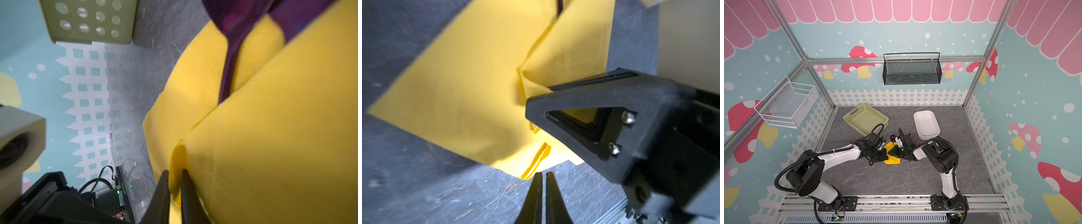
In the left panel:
1. The dark purple spoon at x=232, y=49: lateral and vertical shift needed to align the TCP? Measure in meters. Use signs: + is left and down.
-0.03, -0.08
2. Need depth of the dark purple spoon at x=232, y=49 from the camera. Measure in meters.
0.05
